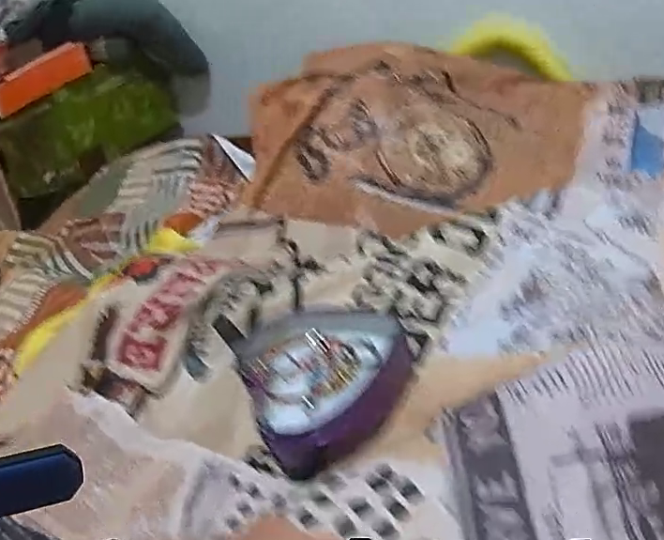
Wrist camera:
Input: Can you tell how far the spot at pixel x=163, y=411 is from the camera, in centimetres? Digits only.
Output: 36.6
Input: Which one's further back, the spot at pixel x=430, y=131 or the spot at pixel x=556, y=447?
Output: spot at pixel x=430, y=131
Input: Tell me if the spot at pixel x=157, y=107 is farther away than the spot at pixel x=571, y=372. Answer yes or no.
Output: yes
